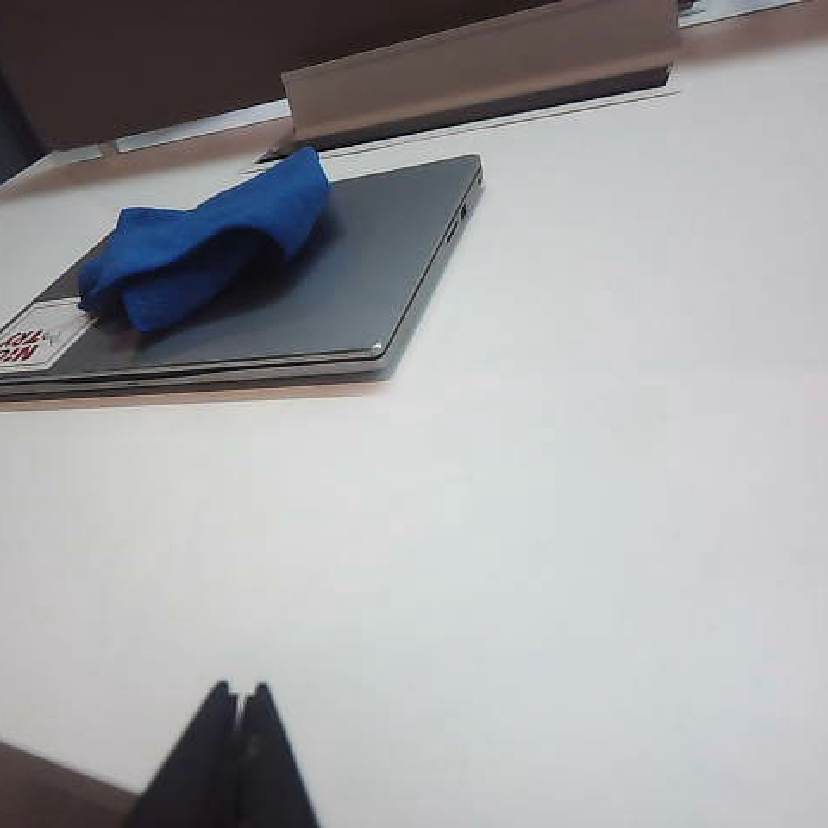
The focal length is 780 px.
Query: left shift needed to align gripper with the blue rag @ (166, 259)?
Result: Yes
Query: How far in the gripper's pointing direction does the blue rag @ (166, 259) lie beyond the fingertips in centimetres? A rough figure will do. Digits only.
Result: 37
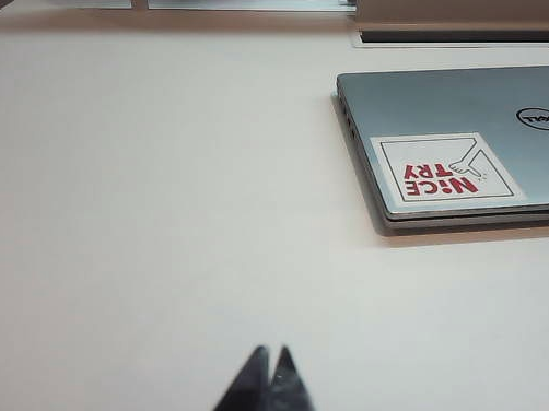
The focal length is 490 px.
Query: left shift needed to align gripper with the thin silver-grey laptop @ (538, 143)?
Result: No
Query: How far in the gripper's pointing direction does the thin silver-grey laptop @ (538, 143) lie beyond the fingertips in centimetres? A rough figure will do. Digits only.
Result: 29
